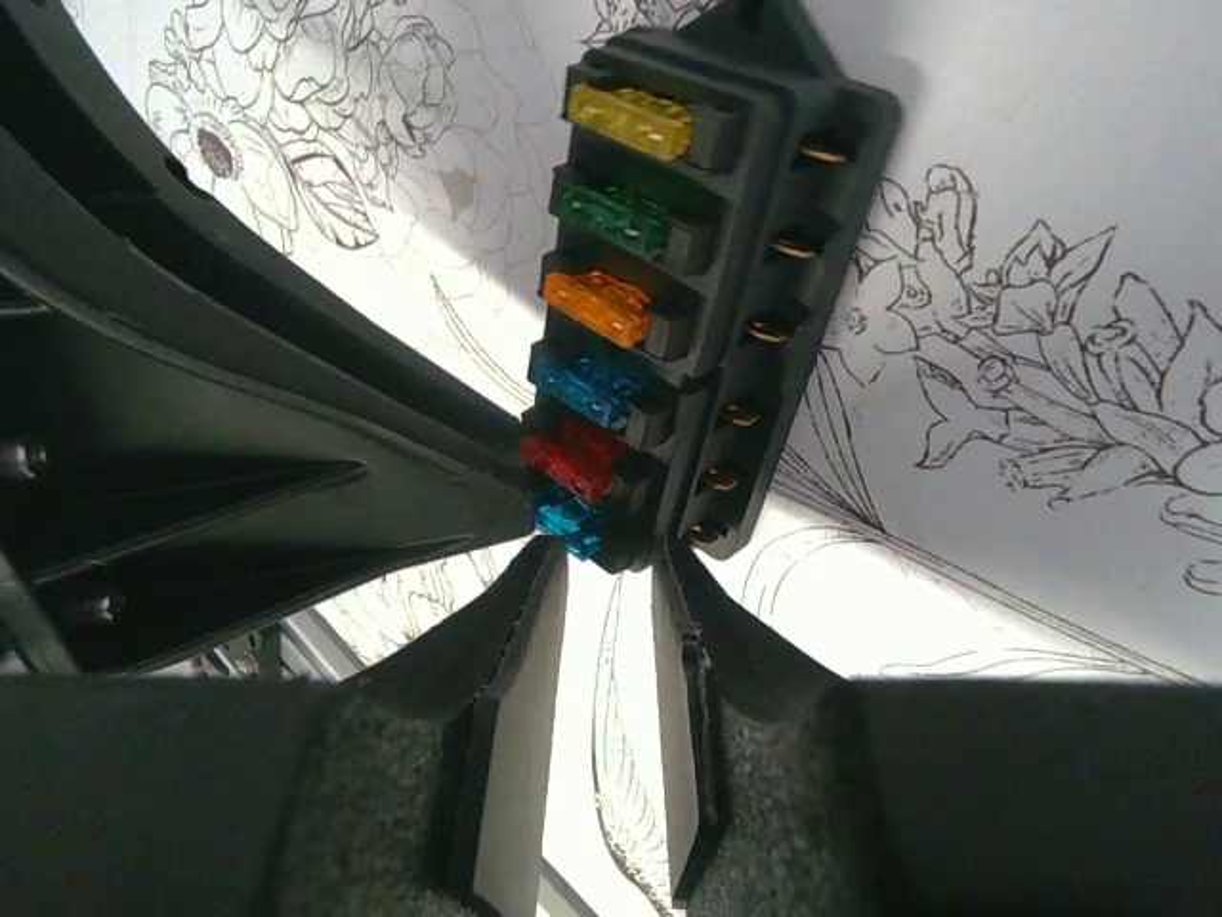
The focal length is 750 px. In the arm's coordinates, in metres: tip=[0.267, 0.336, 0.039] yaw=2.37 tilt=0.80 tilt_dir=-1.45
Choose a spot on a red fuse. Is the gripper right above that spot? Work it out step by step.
Red fuse: at (579, 457)
Where the gripper would land: (588, 553)
Offset right in the picture: about -0.001 m
Offset up in the picture: about 0.021 m
Picture right, in the arm's axes = (cos(yaw), sin(yaw)) = (cos(2.37), sin(2.37)) = (-0.717, 0.697)
Picture up, in the arm's axes = (-sin(yaw), cos(yaw)) = (-0.697, -0.717)
Move = offset right * picture right + offset up * picture up = -0.001 * (-0.717, 0.697) + 0.021 * (-0.697, -0.717) = (-0.014, -0.016) m
Target = tip + move = (0.267, 0.336) + (-0.014, -0.016) = (0.253, 0.320) m
Length of the move = sqrt((-0.014)^2 + (-0.016)^2) = 0.021 m
Lined up (within 0.02 m)? 0.021 >= 0.02, so no
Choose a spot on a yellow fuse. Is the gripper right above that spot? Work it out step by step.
Yellow fuse: at (638, 119)
Where the gripper would land: (588, 553)
Offset right in the picture: about 0.015 m
Offset up in the picture: about 0.078 m
Picture right, in the arm's axes = (cos(yaw), sin(yaw)) = (cos(2.37), sin(2.37)) = (-0.717, 0.697)
Picture up, in the arm's axes = (-sin(yaw), cos(yaw)) = (-0.697, -0.717)
Move = offset right * picture right + offset up * picture up = 0.015 * (-0.717, 0.697) + 0.078 * (-0.697, -0.717) = (-0.065, -0.045) m
Target = tip + move = (0.267, 0.336) + (-0.065, -0.045) = (0.202, 0.291) m
Length of the move = sqrt((-0.065)^2 + (-0.045)^2) = 0.079 m
Lined up (within 0.02 m)? 0.079 >= 0.02, so no
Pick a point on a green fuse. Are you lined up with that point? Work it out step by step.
Green fuse: at (617, 214)
Where the gripper would land: (588, 553)
Offset right in the picture: about 0.009 m
Offset up in the picture: about 0.065 m
Picture right, in the arm's axes = (cos(yaw), sin(yaw)) = (cos(2.37), sin(2.37)) = (-0.717, 0.697)
Picture up, in the arm's axes = (-sin(yaw), cos(yaw)) = (-0.697, -0.717)
Move = offset right * picture right + offset up * picture up = 0.009 * (-0.717, 0.697) + 0.065 * (-0.697, -0.717) = (-0.052, -0.040) m
Target = tip + move = (0.267, 0.336) + (-0.052, -0.040) = (0.215, 0.296) m
Length of the move = sqrt((-0.052)^2 + (-0.040)^2) = 0.066 m
Lined up (within 0.02 m)? 0.066 >= 0.02, so no
